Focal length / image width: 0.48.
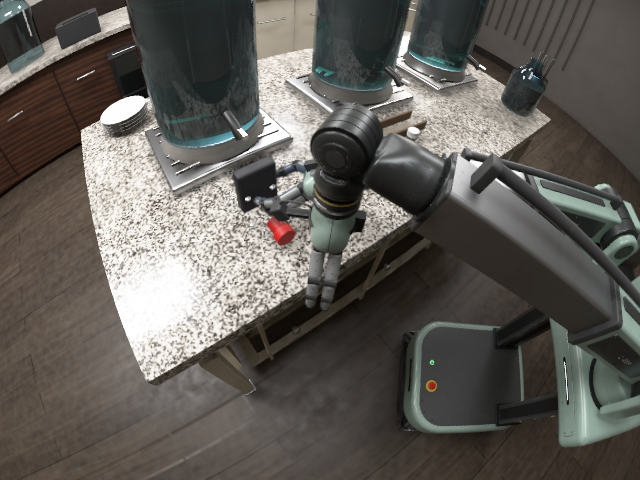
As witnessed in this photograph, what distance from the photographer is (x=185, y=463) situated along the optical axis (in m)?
1.016

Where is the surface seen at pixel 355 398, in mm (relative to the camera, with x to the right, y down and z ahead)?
(161, 718, 1260)

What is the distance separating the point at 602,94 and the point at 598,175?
4.897 feet

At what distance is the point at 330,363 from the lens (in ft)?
4.422

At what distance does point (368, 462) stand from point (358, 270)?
97.7 centimetres

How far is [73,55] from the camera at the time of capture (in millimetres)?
1534

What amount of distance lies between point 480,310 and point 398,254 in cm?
58.0

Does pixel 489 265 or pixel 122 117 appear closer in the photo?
pixel 489 265

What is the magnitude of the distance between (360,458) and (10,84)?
3.300m

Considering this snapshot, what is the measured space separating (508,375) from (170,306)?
1.329 metres

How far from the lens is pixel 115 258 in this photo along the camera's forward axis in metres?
0.619

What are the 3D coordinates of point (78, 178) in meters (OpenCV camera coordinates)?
(-1.929, -0.491, 1.892)

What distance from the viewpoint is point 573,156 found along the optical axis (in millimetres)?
2619

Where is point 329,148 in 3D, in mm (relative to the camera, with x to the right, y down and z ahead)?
(9, -84, 273)

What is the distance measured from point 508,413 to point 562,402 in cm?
62.9

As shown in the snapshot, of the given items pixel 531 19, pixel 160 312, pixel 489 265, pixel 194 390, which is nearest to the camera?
pixel 489 265

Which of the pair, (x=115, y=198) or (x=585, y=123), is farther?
(x=585, y=123)

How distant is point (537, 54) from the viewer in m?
3.228

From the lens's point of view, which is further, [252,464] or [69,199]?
[69,199]

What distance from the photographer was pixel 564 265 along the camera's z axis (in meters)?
0.259

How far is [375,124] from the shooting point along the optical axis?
28.4cm

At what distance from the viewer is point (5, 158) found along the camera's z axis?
158.5 centimetres

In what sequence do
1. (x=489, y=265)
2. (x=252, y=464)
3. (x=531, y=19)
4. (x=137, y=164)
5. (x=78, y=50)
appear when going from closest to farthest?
(x=489, y=265)
(x=137, y=164)
(x=252, y=464)
(x=78, y=50)
(x=531, y=19)
